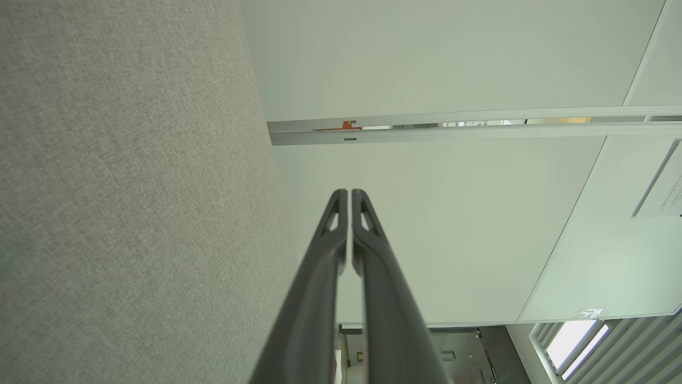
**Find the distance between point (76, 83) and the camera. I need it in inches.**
5.1

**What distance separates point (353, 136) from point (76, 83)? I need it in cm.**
65.1

